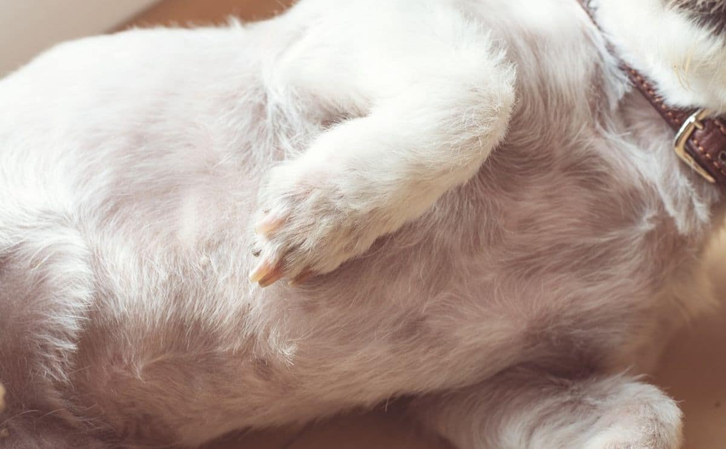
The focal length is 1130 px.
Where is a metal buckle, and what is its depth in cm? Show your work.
Location: (686, 137)
Endpoints: (690, 115), (696, 172)
Span in the image = √((696 − 690)² + (172 − 115)²) = 57 px
True span ≈ 2.1 cm
Depth = focal length × true span / span in the image = 1130 × 2.1 / 57 = 41.6 cm
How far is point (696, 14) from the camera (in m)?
0.376
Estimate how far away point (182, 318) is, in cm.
39.6
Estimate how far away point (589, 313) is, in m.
0.429
